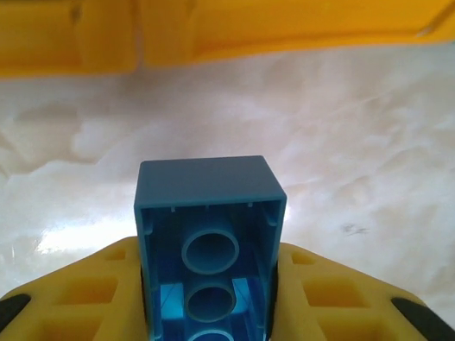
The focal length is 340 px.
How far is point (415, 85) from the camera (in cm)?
16.7
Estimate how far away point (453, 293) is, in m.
0.211
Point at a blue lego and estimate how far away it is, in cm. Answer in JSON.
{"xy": [210, 213], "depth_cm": 8.1}
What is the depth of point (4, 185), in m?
0.138
